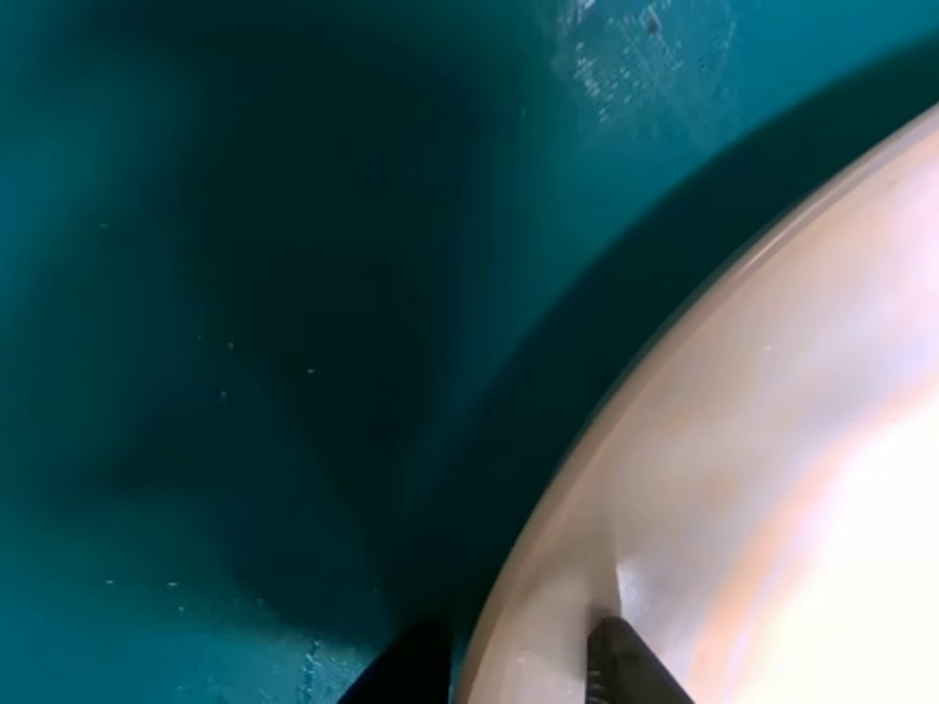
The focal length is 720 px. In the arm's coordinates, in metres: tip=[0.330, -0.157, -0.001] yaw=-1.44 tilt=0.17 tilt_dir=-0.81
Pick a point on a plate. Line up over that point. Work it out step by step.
Plate: at (911, 443)
Going straight down, the gripper lands at: (510, 651)
Offset right in the picture ≈ 0.053 m
Offset up in the picture ≈ 0.027 m
Picture right, in the arm's axes = (cos(yaw), sin(yaw)) = (cos(-1.44), sin(-1.44)) = (0.130, -0.991)
Picture up, in the arm's axes = (-sin(yaw), cos(yaw)) = (0.991, 0.130)
Move = offset right × picture right + offset up × picture up = 0.053 × (0.130, -0.991) + 0.027 × (0.991, 0.130) = (0.034, -0.049) m
New position = tip + move = (0.330, -0.157) + (0.034, -0.049) = (0.364, -0.206) m
Length of the move = √(0.034² + (-0.049)²) = 0.060 m
Lined up already (within 0.02 m)? 0.060 ≥ 0.02, so no
